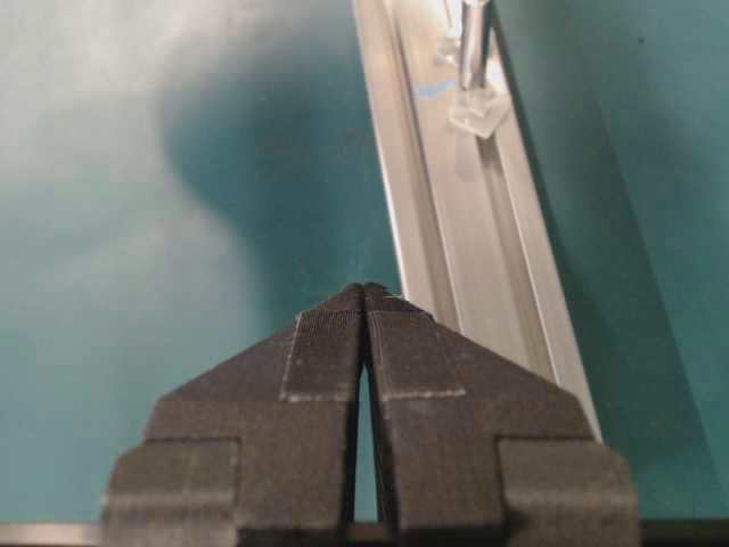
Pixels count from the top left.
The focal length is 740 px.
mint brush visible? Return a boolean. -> False
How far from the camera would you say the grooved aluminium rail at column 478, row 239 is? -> Approximately 296 mm.
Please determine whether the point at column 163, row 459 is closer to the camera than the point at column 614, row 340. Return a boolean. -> True
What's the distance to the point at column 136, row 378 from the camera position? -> Close to 310 mm.
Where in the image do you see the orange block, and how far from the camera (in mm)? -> I can't find the orange block in this picture.
